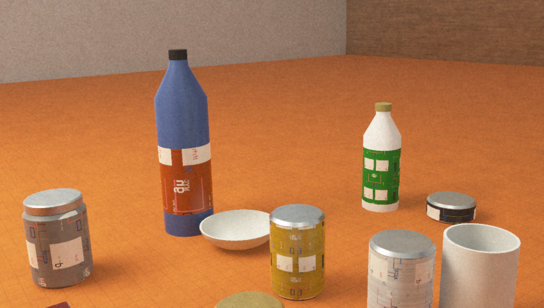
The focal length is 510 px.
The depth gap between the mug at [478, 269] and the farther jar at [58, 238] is 144 millimeters.
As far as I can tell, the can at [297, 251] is 646 millimeters from the camera.
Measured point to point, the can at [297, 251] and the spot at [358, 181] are 522 millimeters apart.
